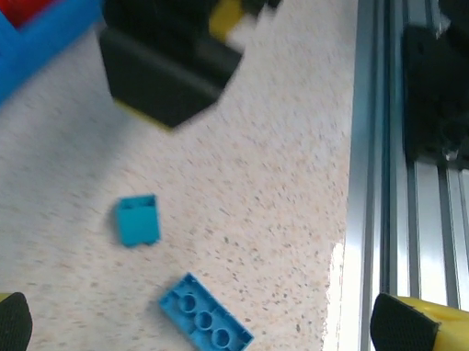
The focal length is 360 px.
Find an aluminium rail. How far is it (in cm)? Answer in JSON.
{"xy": [417, 241], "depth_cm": 30.3}
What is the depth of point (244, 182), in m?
0.325
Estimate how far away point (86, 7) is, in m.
0.375
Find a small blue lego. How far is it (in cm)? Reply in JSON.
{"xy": [190, 307], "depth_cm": 25.3}
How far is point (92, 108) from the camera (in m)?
0.362
